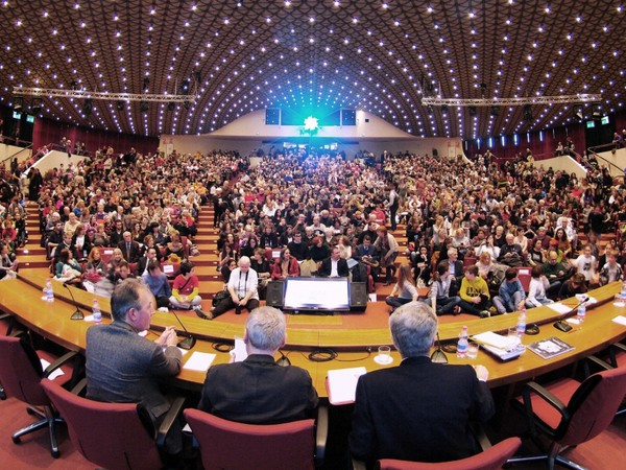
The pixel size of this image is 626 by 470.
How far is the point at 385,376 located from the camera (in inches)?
77.6

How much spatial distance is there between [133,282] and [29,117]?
2603 centimetres

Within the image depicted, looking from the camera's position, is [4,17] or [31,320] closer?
[31,320]

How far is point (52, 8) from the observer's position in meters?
12.4

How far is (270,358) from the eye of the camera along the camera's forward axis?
7.17 feet

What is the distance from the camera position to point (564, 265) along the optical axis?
751cm

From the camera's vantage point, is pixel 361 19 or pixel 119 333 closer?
pixel 119 333

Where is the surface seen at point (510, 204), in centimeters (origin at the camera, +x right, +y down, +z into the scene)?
(563, -88, 1191)

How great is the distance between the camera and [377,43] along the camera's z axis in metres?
17.1

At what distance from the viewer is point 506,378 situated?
285 cm

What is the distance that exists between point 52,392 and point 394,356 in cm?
226

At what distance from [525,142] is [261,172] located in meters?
18.5

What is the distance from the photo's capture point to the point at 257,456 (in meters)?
1.87

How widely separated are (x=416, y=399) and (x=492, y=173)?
18.8 m

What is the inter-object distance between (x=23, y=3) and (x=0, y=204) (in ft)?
18.8

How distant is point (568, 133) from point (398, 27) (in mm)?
14966

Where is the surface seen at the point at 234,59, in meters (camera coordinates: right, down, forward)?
(-3.59, -8.02, 19.06)

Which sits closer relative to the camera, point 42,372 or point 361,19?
point 42,372

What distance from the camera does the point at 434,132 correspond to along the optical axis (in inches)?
1203

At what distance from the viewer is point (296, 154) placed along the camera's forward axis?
99.0ft

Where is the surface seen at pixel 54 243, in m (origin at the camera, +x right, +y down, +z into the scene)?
(-5.90, 0.20, 9.55)

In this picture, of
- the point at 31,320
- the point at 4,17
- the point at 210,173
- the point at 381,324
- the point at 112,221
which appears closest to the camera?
the point at 31,320

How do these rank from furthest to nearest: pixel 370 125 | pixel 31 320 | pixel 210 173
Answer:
pixel 370 125, pixel 210 173, pixel 31 320
